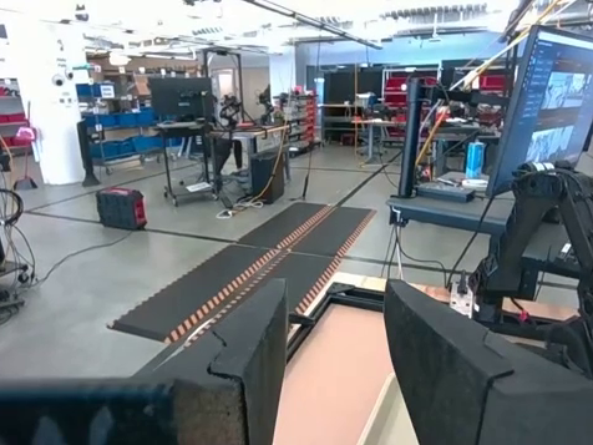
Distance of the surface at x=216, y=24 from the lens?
673.8 cm
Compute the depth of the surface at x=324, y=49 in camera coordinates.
705.1 cm
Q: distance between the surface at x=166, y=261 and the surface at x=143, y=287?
51.7 cm
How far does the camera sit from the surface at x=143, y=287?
326.0 cm
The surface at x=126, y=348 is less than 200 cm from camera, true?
no
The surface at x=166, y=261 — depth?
374.9 cm
